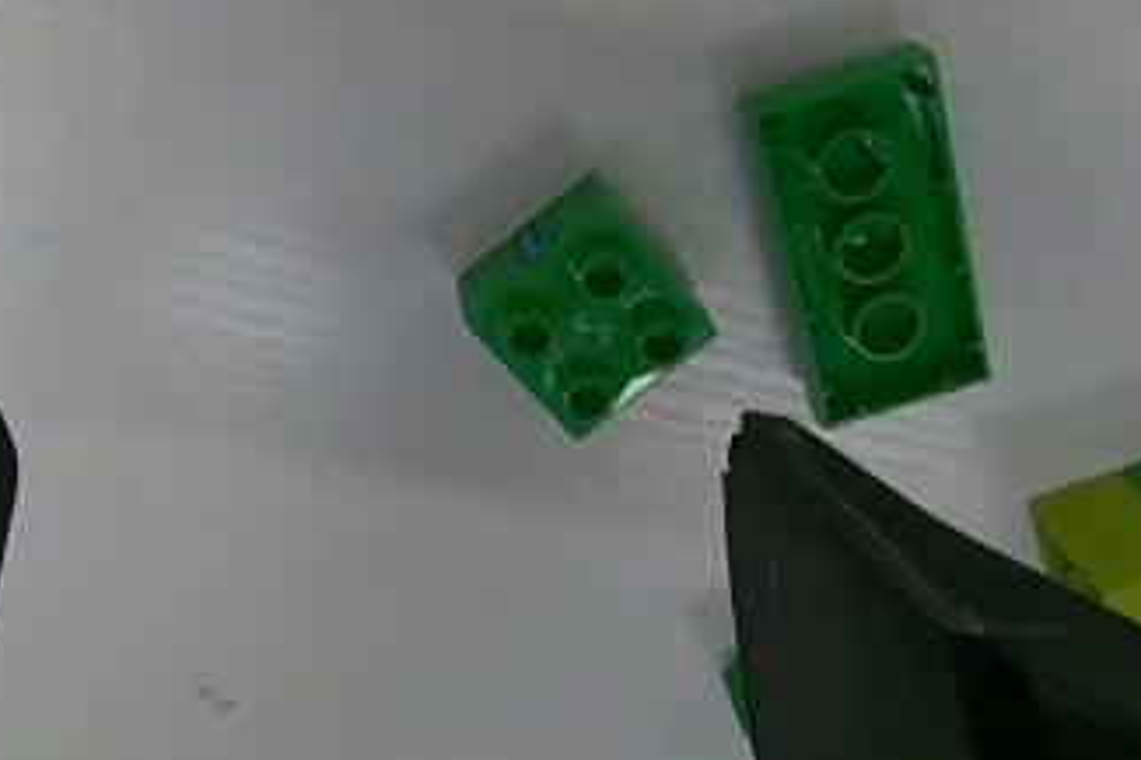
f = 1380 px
Suppose the lens faces south horizontally: is the long green lego at (869, 232) more to the east or west of the image centre?
West
Would denying that the long green lego at (869, 232) is to the left of the square green lego at (586, 302) be a mistake?
No
